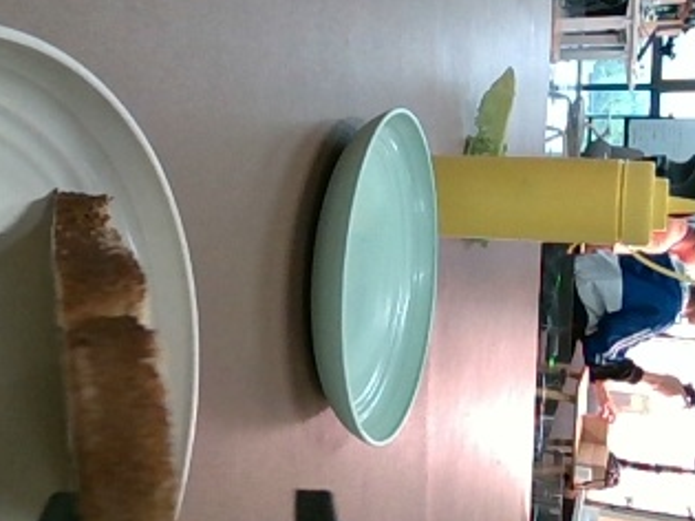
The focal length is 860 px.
camera range to the surface at [539, 162] = 662 mm
the surface at [473, 305] depth estimate = 932 mm
closer to viewer the surface at [36, 20] vs the surface at [561, 221] = the surface at [36, 20]
further back: the surface at [230, 371] or the surface at [426, 38] = the surface at [426, 38]
lens-to-surface at [159, 179] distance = 263 mm
est. distance the surface at [539, 162] to the surface at [230, 371] = 367 mm
